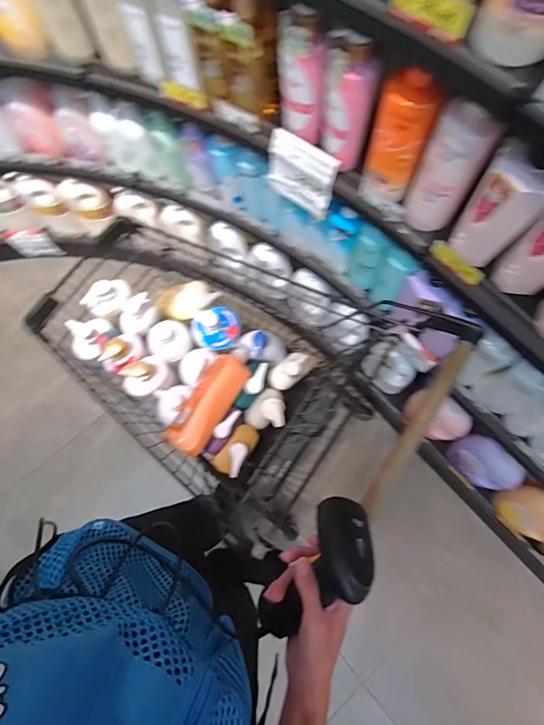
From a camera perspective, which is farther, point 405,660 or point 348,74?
point 405,660

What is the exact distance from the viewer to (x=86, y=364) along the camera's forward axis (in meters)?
0.93

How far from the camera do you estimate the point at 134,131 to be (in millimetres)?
1030

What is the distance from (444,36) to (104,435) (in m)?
1.42

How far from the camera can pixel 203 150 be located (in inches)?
39.34

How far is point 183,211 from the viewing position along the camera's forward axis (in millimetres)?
1256

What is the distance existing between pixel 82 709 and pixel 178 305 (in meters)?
0.76

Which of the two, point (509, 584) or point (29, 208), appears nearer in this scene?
point (509, 584)

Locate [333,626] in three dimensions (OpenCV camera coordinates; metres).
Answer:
(0.058, 0.250, 0.373)

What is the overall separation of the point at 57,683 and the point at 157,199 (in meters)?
1.25

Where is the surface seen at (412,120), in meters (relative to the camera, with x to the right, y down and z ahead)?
(0.204, -0.350, 0.571)

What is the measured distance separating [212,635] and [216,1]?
913mm

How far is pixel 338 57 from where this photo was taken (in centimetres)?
57.9

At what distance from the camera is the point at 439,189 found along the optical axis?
2.062ft

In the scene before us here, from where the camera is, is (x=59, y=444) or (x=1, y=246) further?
(x=1, y=246)

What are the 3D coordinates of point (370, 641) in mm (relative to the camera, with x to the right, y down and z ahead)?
(326, 923, 1304)

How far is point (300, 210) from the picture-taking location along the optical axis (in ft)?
3.09

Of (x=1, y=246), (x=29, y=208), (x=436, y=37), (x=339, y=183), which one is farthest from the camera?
(x=1, y=246)

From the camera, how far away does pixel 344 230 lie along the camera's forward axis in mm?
891

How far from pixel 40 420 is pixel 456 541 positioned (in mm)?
1492

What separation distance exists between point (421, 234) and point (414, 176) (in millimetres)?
98

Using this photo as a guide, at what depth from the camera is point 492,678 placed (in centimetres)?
121.1

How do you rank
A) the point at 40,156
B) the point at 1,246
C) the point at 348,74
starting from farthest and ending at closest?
1. the point at 1,246
2. the point at 40,156
3. the point at 348,74
